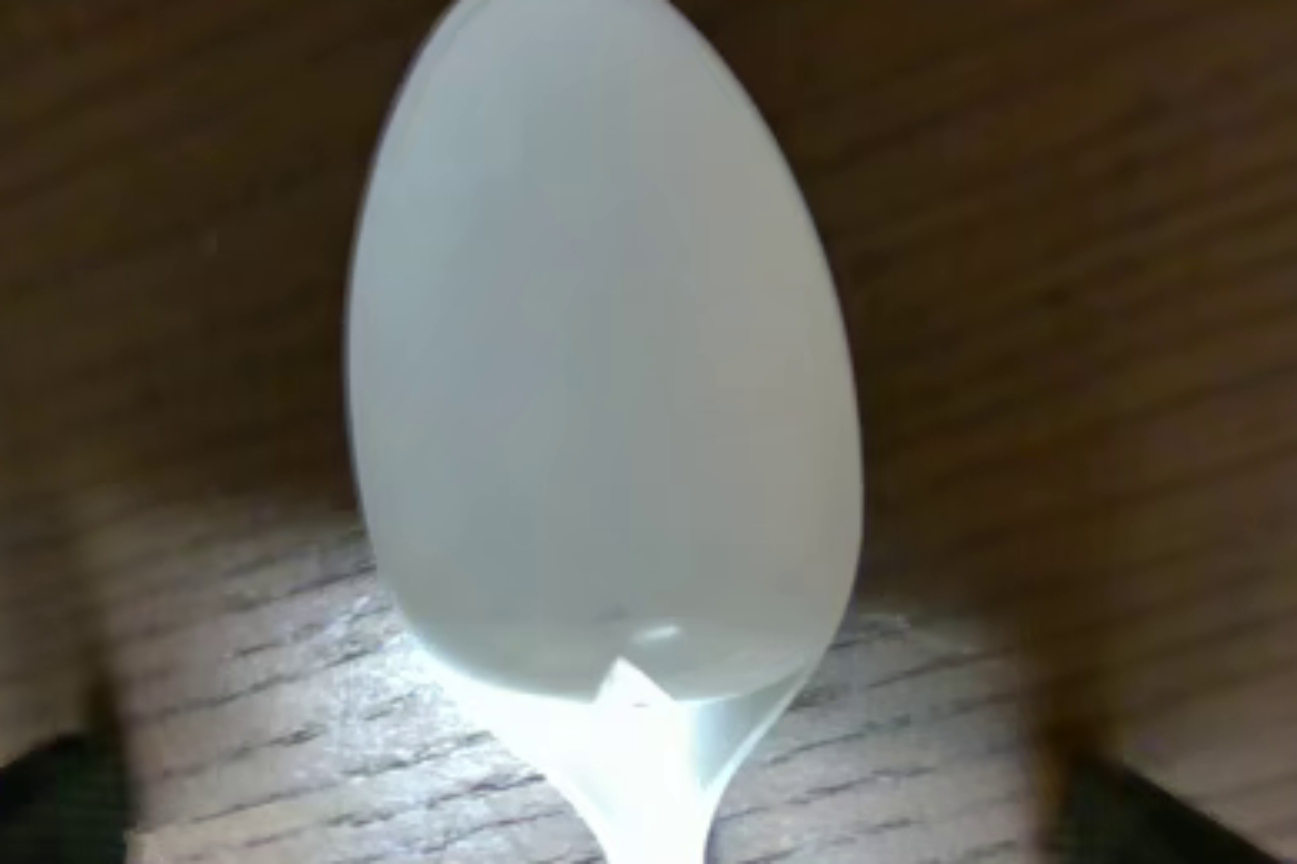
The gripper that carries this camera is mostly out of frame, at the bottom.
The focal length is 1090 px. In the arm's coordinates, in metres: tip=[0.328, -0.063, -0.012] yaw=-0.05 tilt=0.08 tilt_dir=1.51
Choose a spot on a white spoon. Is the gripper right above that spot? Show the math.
White spoon: pixel (601, 395)
Where the gripper would land: (578, 827)
Error right in the picture ≈ 0.002 m
Error up in the picture ≈ 0.040 m
Picture right, in the arm's axes = (cos(yaw), sin(yaw)) = (cos(-0.05), sin(-0.05)) = (0.999, -0.050)
Picture up, in the arm's axes = (-sin(yaw), cos(yaw)) = (0.050, 0.999)
Move = error right * picture right + error up * picture up = 0.002 * (0.999, -0.050) + 0.040 * (0.050, 0.999) = (0.004, 0.040) m
Goal = tip + move = (0.328, -0.063) + (0.004, 0.040) = (0.332, -0.023) m
Length of the move = sqrt(0.004^2 + 0.040^2) = 0.040 m
Lined up (within 0.02 m)? 0.040 >= 0.02, so no
